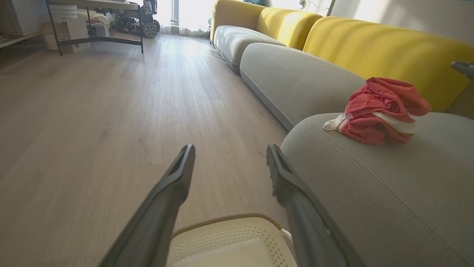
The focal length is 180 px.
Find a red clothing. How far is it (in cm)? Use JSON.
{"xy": [389, 96], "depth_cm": 41.4}
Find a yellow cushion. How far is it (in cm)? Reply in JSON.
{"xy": [379, 50], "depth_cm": 109.6}
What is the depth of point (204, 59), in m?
2.216
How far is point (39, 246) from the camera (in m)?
0.445
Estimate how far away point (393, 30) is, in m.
1.077
